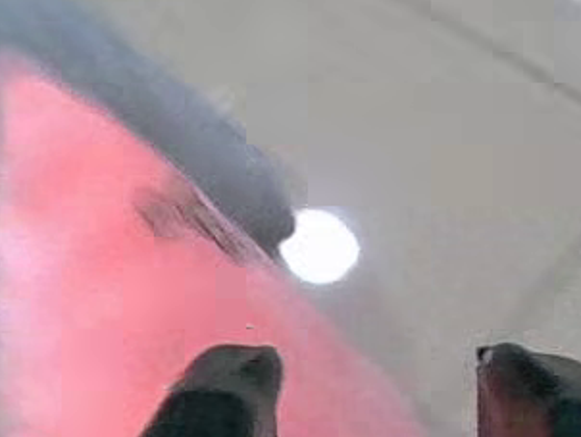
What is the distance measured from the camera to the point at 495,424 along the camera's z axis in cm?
9.1

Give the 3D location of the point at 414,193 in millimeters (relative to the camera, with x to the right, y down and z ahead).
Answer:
(100, -19, 628)

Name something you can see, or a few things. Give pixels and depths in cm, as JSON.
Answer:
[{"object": "pink pillow", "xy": [79, 376], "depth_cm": 20.5}]

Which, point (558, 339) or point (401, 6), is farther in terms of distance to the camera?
point (401, 6)

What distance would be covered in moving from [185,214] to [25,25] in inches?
6.62

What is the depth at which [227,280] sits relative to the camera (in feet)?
0.787

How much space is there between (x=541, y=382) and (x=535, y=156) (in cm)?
59.1

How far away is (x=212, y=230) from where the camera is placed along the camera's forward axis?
249 mm

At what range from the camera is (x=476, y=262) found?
0.597 meters

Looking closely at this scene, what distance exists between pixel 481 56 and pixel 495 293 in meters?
0.228

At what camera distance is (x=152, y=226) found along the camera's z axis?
0.235 m

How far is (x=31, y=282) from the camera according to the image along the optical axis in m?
0.220

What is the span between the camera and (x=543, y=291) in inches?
22.91

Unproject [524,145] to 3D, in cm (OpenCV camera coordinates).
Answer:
(19.3, -5.9, 64.9)

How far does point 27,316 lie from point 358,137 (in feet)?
1.534

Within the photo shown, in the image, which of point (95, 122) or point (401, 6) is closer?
point (95, 122)

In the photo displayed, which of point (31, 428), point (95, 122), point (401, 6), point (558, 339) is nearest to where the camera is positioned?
point (31, 428)

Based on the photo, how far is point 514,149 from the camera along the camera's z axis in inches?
25.48
